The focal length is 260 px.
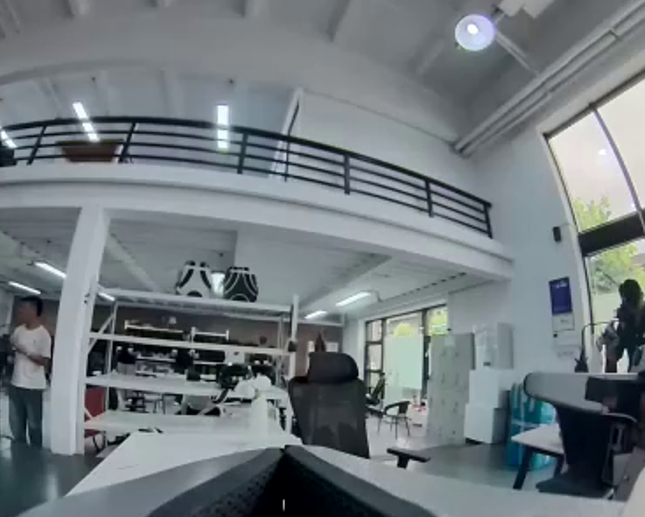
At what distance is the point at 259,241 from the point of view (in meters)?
3.461

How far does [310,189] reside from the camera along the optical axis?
2.762m

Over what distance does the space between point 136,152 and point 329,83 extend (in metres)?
2.932

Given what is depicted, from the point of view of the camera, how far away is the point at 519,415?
215.3 centimetres

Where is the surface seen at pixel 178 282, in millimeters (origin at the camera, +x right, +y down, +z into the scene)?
(-1360, 191, 2293)

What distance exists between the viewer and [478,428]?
2988mm

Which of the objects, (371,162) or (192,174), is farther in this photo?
(371,162)

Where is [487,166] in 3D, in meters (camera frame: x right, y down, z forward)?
(2.861, -1.667, 4.378)

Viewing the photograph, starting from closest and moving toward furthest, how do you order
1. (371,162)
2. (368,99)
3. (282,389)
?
1. (282,389)
2. (371,162)
3. (368,99)

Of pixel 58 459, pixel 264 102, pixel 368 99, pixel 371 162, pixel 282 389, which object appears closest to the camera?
pixel 58 459

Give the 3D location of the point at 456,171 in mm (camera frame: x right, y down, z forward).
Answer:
(2250, -1508, 4388)

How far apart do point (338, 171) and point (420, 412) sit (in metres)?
4.488

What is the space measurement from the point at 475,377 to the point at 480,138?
3846 millimetres

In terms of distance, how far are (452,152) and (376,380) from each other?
4.654 meters

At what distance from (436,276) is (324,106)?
3292mm

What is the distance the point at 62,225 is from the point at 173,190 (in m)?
2.135

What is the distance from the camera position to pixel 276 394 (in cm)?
225.8

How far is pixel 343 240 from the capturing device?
9.358 ft

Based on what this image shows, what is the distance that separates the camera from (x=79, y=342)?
169.1cm

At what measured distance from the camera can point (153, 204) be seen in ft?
7.378

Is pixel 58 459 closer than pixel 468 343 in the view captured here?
Yes

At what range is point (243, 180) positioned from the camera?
8.334 ft

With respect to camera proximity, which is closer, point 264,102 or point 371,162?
point 371,162
